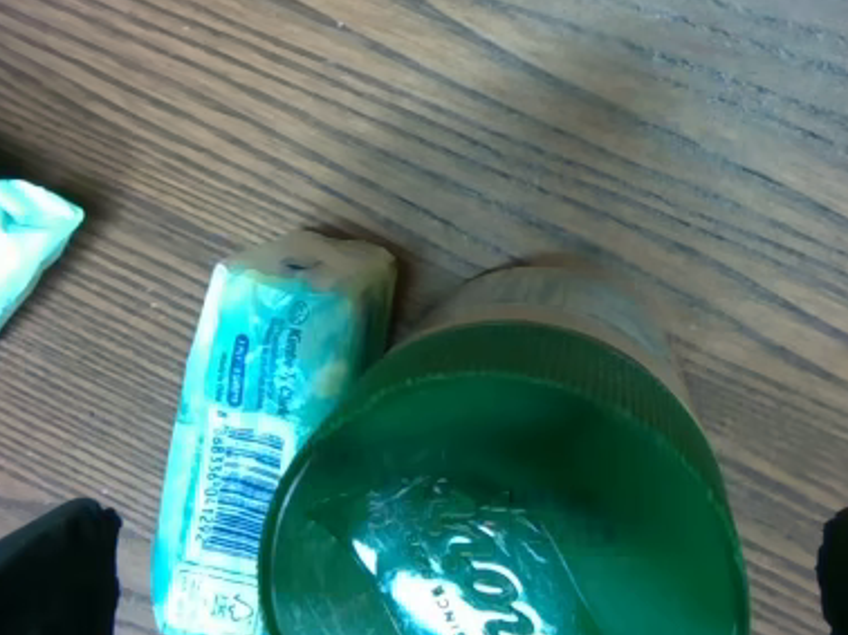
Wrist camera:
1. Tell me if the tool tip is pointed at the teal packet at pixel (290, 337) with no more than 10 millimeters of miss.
no
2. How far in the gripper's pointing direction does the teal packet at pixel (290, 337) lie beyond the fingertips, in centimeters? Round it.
about 4 centimeters
